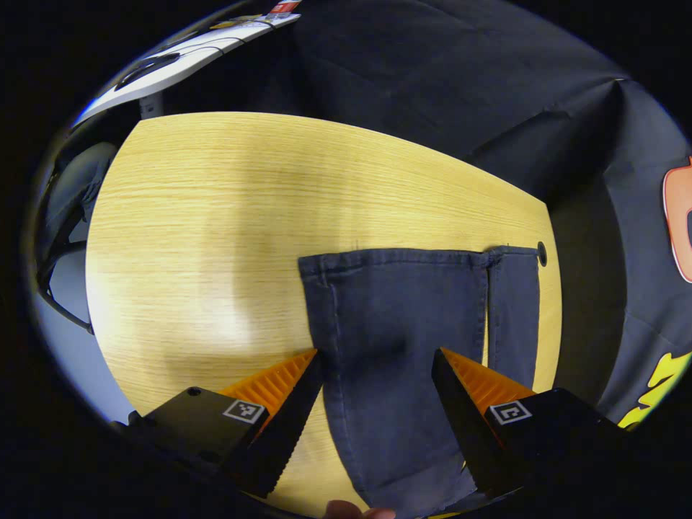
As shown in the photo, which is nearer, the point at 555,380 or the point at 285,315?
the point at 285,315

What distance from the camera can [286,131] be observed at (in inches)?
6.92

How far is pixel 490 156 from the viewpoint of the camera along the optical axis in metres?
0.517

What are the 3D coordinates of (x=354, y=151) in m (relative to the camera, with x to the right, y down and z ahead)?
(0.004, -0.118, 0.201)

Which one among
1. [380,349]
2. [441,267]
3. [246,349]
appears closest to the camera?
[246,349]

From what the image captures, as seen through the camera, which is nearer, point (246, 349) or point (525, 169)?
point (246, 349)

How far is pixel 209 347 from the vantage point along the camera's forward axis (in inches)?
5.02

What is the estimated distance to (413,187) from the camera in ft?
0.725

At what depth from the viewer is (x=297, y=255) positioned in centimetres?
16.5

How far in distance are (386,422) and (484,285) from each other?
0.196 meters

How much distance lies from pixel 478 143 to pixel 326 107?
0.458 metres

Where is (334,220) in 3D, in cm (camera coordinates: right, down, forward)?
(-0.9, -3.5, 18.1)

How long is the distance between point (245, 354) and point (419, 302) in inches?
5.85

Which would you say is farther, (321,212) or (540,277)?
(540,277)

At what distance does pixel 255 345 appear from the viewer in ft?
0.462

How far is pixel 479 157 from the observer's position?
0.544 m

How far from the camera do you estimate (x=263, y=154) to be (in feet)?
0.540

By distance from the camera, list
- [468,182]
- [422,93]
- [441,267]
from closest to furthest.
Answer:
1. [441,267]
2. [468,182]
3. [422,93]

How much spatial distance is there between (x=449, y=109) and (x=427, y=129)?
0.102 metres

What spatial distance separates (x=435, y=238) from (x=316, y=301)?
13.8 cm

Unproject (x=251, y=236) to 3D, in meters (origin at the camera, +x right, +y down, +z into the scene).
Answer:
(-0.068, -0.019, 0.154)

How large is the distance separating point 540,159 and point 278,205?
0.635 m

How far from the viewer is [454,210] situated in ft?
0.790
